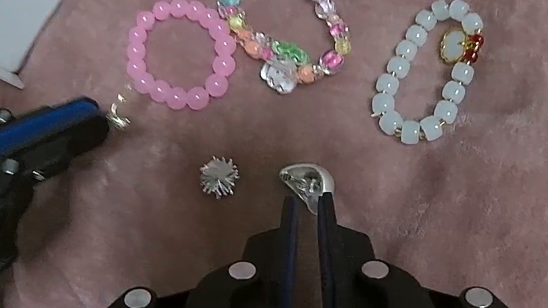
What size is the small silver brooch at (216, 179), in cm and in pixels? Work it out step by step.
Actual size ~ 1.8 cm
Endpoints: (211, 193), (225, 158)
Size in pixels = sqrt((225 - 211)**2 + (193 - 158)**2) = 38 px
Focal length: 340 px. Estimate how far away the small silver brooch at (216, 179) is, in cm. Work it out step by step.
Distance = focal length * actual size / size in pixels = 340 * 1.8 / 38 = 16.1 cm
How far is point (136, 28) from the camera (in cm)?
18.4
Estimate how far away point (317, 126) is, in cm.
15.8
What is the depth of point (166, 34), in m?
0.19
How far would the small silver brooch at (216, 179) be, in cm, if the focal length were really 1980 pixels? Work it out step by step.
Distance = focal length * actual size / size in pixels = 1980 * 1.8 / 38 = 93.8 cm
